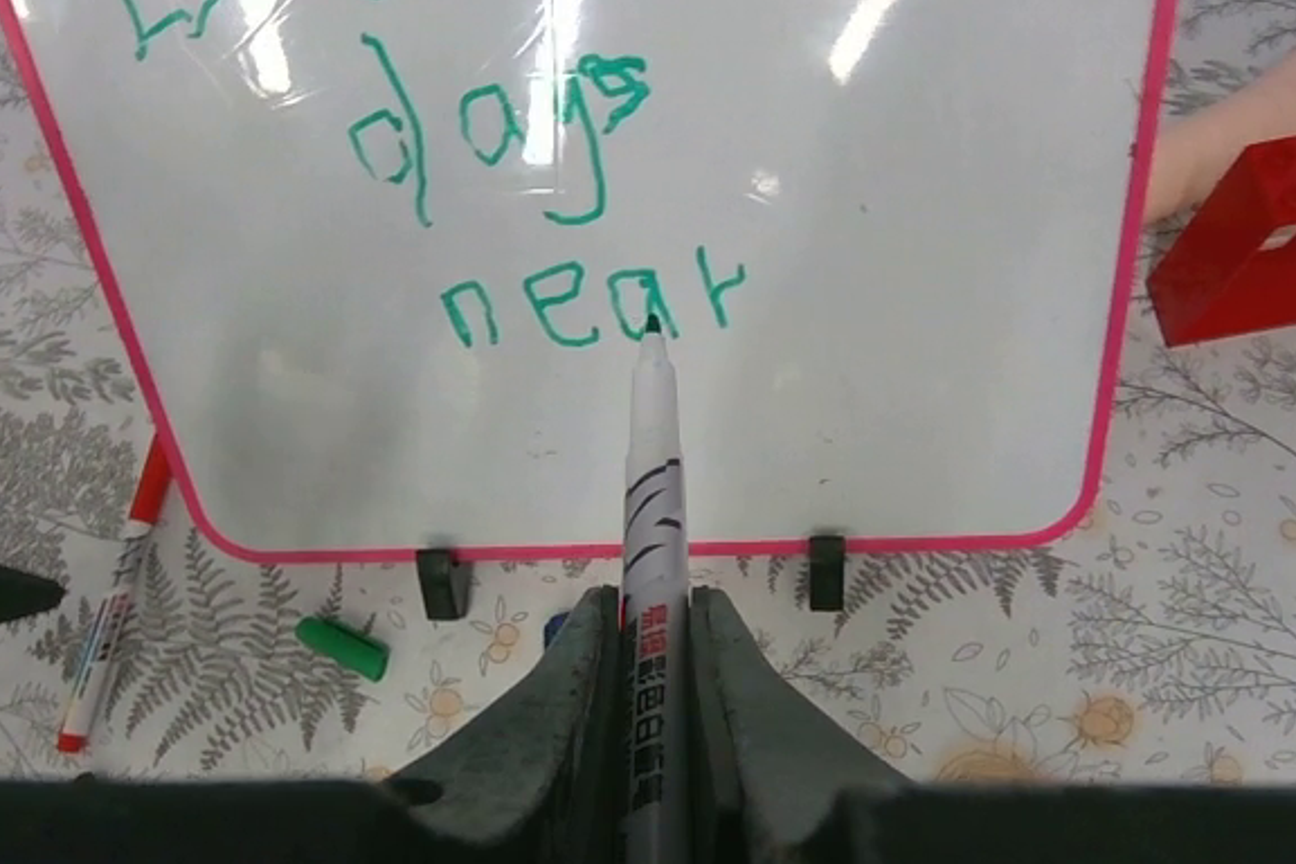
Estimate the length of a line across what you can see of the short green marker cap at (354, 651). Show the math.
Actual span ≈ 4.2 cm
Edge pixels: (299, 624), (386, 667)
Span in pixels = sqrt((386 - 299)^2 + (667 - 624)^2) = 97 px
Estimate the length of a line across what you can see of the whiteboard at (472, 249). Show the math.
Actual span ≈ 34.6 cm
Edge pixels: (93, 249), (1132, 249)
Span in pixels = 1132 - 93 = 1039 px
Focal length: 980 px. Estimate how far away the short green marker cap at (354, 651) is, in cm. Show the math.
Distance = focal length * actual span / span in pixels = 980 * 4.2 / 97 = 42.4 cm
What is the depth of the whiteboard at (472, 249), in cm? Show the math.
Distance = focal length * actual span / span in pixels = 980 * 34.6 / 1039 = 32.6 cm
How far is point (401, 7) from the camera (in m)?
0.29
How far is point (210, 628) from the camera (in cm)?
41.7
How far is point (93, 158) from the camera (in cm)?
31.8
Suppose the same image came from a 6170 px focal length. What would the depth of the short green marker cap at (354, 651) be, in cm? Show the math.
Distance = focal length * actual span / span in pixels = 6170 * 4.2 / 97 = 267.2 cm
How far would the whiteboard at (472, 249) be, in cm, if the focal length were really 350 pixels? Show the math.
Distance = focal length * actual span / span in pixels = 350 * 34.6 / 1039 = 11.7 cm
